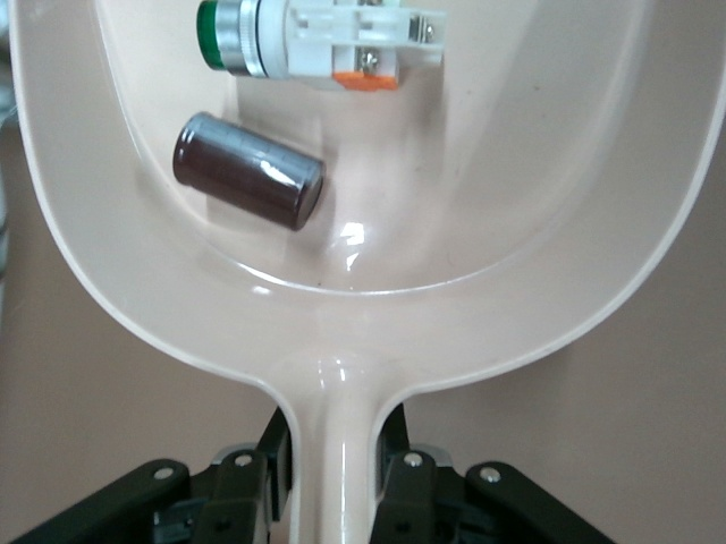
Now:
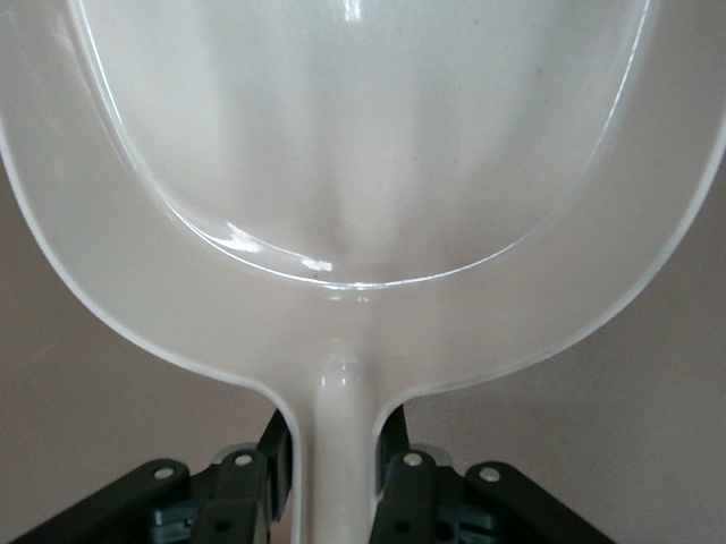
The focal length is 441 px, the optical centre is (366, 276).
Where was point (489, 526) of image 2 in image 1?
on the gripper
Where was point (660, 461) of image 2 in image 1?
out of view
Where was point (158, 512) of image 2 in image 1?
on the gripper
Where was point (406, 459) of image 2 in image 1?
on the gripper
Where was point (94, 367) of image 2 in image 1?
hidden
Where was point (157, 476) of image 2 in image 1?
on the gripper
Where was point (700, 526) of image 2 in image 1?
out of view
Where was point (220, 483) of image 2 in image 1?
on the gripper
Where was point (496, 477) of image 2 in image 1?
on the gripper
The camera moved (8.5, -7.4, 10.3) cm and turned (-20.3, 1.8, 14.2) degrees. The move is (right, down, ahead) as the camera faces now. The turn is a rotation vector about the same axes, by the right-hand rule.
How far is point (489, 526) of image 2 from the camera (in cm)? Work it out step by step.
Match in image 1: it moves with the camera, so can't triangulate
Depth ≈ 10.3 cm
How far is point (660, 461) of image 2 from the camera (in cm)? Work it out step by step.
Match in image 1: out of view, so can't triangulate
Depth ≈ 23.9 cm
